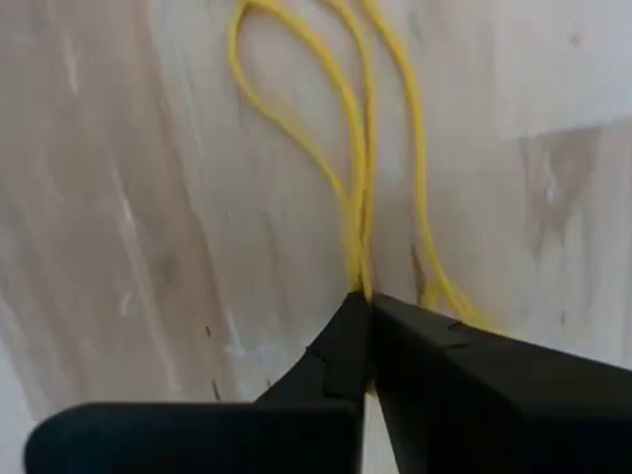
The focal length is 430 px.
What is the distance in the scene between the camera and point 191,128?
0.090 meters

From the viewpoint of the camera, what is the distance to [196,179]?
9.3cm

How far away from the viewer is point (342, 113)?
3.66 inches

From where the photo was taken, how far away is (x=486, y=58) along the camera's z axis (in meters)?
0.093

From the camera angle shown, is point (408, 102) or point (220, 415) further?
point (408, 102)

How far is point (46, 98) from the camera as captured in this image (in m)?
0.085

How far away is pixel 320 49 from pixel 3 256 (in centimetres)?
8.1

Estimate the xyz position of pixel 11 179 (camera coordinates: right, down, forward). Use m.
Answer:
(-0.063, -0.012, 0.089)

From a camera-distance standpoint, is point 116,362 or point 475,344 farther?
point 116,362

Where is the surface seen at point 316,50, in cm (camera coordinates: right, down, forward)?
(0.0, -3.9, 8.8)

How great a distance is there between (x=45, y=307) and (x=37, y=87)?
0.048 metres

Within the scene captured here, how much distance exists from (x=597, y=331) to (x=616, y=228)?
0.030 metres

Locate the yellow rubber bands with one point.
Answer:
(353, 145)

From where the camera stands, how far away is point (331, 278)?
0.103m

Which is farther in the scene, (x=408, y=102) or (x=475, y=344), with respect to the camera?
(x=408, y=102)

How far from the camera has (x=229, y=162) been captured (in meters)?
0.093

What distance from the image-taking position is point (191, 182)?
9.3 centimetres
